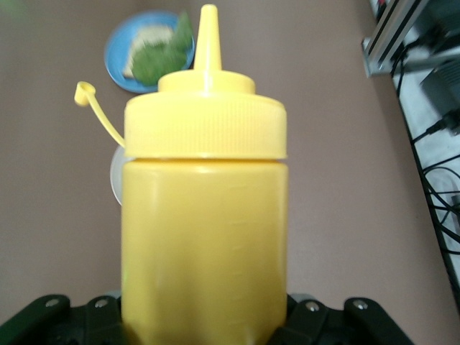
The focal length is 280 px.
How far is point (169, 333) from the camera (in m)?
0.081
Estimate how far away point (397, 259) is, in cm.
45.8
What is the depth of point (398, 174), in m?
0.495
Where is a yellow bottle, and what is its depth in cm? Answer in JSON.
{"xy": [205, 208], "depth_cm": 7.7}
